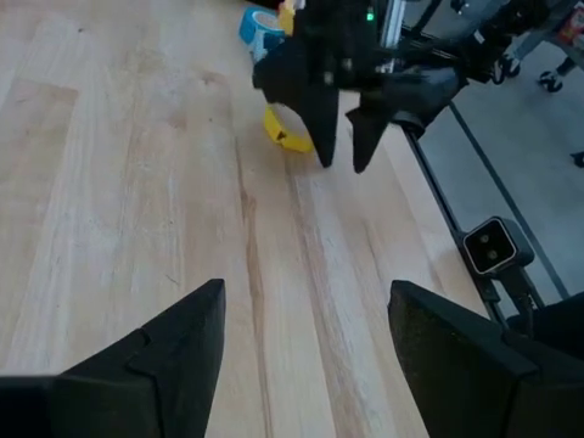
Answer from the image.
For the spot at pixel x=531, y=65 versus the spot at pixel x=69, y=62, the deeper object is the spot at pixel x=531, y=65.
The spot at pixel x=257, y=228 lies at roughly 32.0cm from the camera.
The distance from the camera to the spot at pixel x=582, y=57 minus the distance to the spot at pixel x=164, y=361 comes out to 339.2cm.
